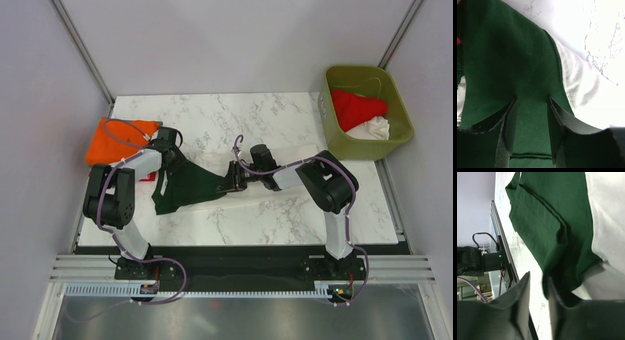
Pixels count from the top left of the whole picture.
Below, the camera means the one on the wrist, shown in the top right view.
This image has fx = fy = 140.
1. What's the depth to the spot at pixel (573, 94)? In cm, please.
15.6cm.
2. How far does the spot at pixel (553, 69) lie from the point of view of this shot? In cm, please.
13.8cm.
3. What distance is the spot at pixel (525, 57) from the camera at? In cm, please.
12.3cm.
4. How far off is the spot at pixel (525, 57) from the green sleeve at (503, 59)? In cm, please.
1.9cm.
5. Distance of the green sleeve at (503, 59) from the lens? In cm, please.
12.0cm.
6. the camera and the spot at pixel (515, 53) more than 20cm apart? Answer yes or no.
No.
